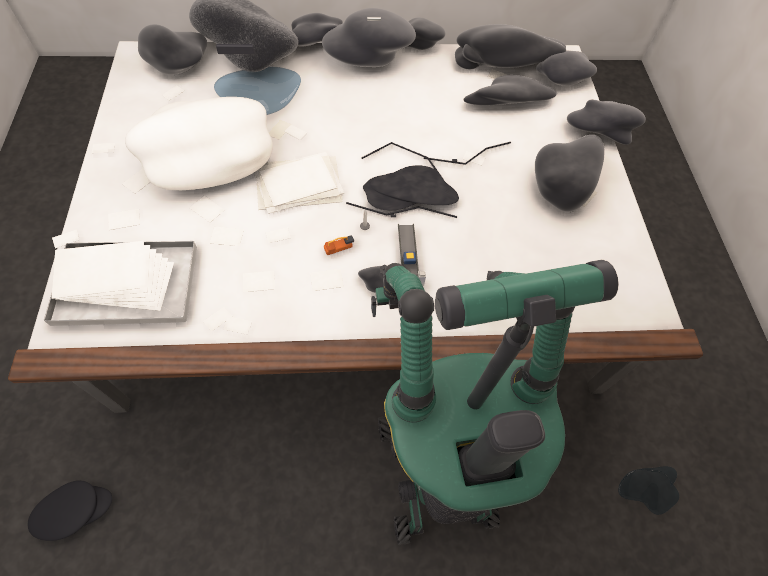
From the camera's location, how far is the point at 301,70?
2838mm

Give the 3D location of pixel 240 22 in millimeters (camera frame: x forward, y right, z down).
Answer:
(2650, -722, -1335)

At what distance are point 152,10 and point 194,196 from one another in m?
2.07

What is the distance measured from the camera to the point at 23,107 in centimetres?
360.9

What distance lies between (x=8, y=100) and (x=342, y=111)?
8.029 feet

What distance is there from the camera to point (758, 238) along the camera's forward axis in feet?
10.02

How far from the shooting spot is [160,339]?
203.6cm

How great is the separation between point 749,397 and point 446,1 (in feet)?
10.25

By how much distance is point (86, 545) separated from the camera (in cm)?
232.9

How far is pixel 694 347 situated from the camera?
6.839ft

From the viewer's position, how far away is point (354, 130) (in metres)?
2.64

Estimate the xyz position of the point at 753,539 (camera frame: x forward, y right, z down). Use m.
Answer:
(2.480, 1.739, 1.183)

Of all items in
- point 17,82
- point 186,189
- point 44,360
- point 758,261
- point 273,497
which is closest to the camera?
point 44,360

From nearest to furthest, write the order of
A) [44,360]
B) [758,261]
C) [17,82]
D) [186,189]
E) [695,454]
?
[44,360], [186,189], [695,454], [758,261], [17,82]

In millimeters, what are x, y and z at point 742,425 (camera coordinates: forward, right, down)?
(2752, 1872, 718)

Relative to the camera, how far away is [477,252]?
7.582 ft

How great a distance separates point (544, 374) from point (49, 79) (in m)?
4.01

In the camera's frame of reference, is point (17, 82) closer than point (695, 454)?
No

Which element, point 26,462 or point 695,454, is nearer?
point 26,462

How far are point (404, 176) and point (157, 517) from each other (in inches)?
76.03

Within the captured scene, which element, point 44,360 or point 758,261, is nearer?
point 44,360

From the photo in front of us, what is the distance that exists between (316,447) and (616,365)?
1499 mm

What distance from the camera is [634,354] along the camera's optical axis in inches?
80.96
